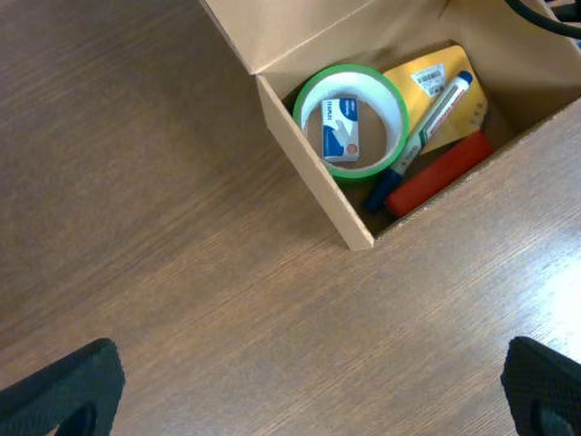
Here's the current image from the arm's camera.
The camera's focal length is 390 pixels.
Aligning with the blue marker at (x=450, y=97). Lateral correction? Vertical correction in cm? 11.4 cm right, 1.8 cm up.
Gripper-frame vertical error to the green tape roll in cm? 3.4 cm up.
What lateral offset separates the green tape roll from the gripper's fingertips in cm? 2.6 cm right.
How far in front of the end effector tip, along its axis, is the green tape roll in cm? 26.1 cm.
How far does the blue marker lie from the point of view of this shot in cm? 33.5 cm.
